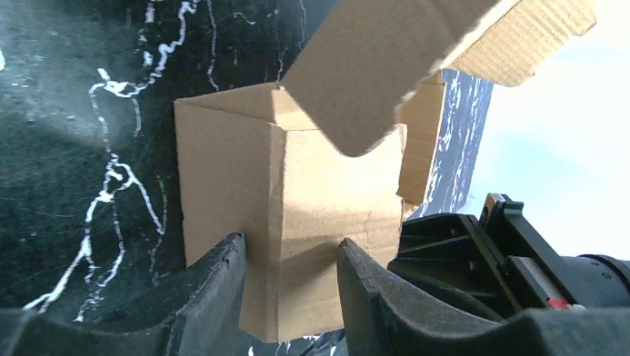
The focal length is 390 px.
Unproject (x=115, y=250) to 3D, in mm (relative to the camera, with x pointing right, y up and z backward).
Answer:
(-76, -27, -144)

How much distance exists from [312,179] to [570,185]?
687 mm

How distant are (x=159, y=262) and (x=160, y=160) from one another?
0.045m

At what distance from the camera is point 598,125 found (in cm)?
63.8

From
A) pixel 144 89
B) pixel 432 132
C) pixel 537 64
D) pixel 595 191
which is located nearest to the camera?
pixel 144 89

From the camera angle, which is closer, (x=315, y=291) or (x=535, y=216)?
(x=315, y=291)

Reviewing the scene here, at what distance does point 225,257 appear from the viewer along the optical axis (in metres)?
0.113

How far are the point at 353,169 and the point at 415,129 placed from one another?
0.159 metres

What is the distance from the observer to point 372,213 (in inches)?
5.93

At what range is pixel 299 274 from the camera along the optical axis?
5.67 inches

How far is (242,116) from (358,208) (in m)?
0.054

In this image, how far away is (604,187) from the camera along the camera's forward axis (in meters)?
0.646

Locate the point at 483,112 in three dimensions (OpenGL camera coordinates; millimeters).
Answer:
(277, 108, -666)

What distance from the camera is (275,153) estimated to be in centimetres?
12.7

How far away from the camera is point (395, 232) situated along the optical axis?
0.521 feet

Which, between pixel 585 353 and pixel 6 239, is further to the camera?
pixel 6 239

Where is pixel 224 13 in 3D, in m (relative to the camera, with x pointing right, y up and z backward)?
(-0.038, 0.068, -0.163)

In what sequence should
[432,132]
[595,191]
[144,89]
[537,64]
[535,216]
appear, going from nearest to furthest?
1. [144,89]
2. [537,64]
3. [432,132]
4. [595,191]
5. [535,216]

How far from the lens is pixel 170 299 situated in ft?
0.270

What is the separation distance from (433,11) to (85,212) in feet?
0.404

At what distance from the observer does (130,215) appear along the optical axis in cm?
14.6

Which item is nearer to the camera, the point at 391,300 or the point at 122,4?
the point at 391,300
